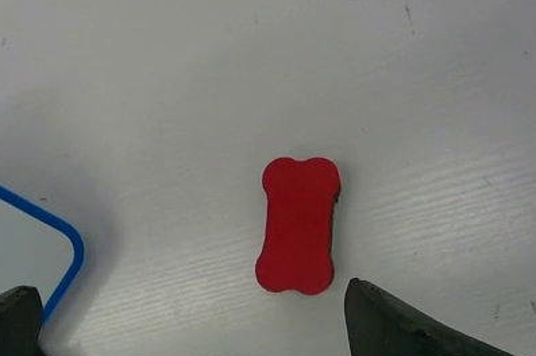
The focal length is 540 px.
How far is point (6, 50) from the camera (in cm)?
38.1
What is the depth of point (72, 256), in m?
0.320
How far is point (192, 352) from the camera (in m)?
0.322
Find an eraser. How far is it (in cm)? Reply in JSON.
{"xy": [303, 189], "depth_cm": 28.0}
